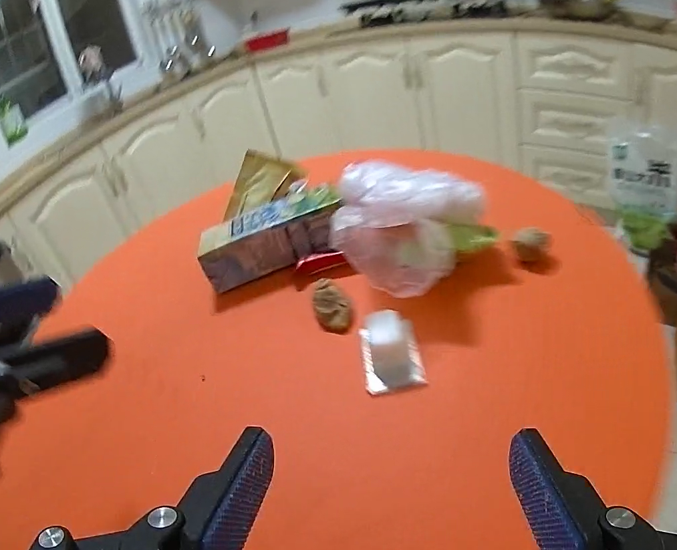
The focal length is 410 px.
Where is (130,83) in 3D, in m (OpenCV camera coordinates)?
(-1.132, -1.052, 1.843)

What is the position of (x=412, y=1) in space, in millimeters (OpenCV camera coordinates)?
(262, -1154, 1427)

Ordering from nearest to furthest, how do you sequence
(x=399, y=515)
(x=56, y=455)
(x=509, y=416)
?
(x=399, y=515), (x=509, y=416), (x=56, y=455)

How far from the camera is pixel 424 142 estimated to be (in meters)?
1.597

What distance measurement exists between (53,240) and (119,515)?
4.442ft

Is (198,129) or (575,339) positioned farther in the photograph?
(198,129)

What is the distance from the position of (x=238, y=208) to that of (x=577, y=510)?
1.250 feet

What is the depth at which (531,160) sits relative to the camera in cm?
138.1

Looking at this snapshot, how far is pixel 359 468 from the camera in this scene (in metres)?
0.172

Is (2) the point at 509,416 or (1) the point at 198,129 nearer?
(2) the point at 509,416

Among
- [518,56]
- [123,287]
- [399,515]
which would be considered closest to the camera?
[399,515]

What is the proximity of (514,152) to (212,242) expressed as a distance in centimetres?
140.3

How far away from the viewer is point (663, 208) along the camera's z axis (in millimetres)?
1042

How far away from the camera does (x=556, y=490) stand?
69mm

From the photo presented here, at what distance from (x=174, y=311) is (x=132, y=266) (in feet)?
0.448

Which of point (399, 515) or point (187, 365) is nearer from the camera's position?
point (399, 515)

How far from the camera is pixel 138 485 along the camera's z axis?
19.2 cm

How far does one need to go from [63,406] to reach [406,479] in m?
0.270

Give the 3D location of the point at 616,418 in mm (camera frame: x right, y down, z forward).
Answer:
(129, 64, 151)

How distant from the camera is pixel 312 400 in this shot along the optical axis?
211 millimetres

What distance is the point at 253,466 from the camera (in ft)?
0.301

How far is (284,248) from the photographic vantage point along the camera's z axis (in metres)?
0.305

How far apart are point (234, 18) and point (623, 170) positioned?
235.2 centimetres
